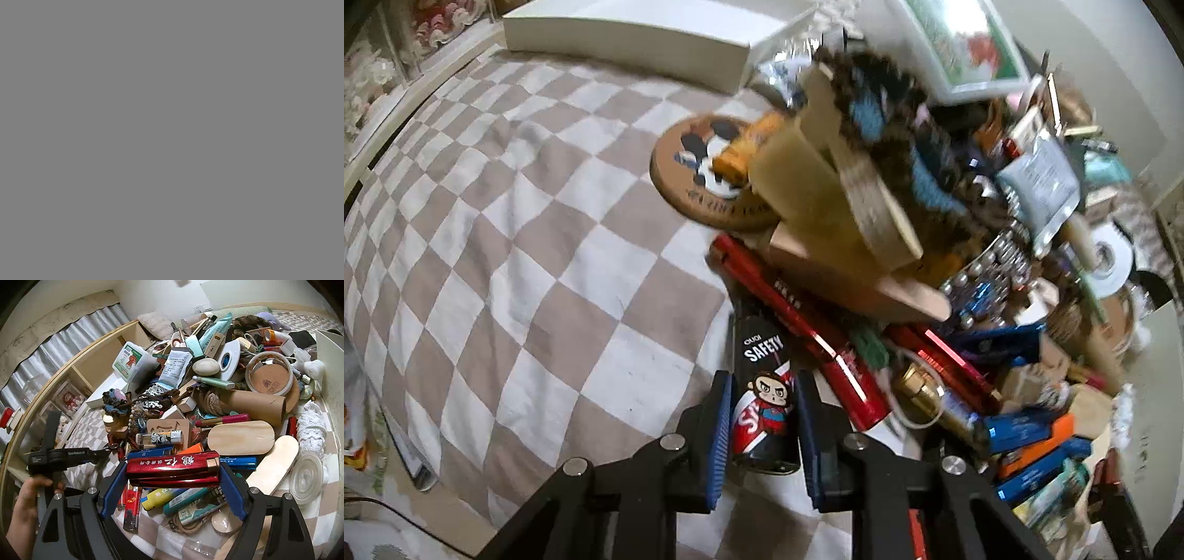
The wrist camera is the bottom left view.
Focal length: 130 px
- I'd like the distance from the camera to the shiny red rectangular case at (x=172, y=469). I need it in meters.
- The camera is 0.101 m from the shiny red rectangular case at (x=172, y=469).
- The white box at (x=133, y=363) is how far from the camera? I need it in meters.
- About 0.280 m.
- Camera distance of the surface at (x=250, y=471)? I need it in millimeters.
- About 129 mm from the camera.
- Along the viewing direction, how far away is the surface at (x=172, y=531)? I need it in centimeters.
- Depth: 12.7 cm.
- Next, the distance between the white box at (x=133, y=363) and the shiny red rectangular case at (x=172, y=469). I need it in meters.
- Around 0.276 m.
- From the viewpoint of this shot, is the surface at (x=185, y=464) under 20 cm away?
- yes
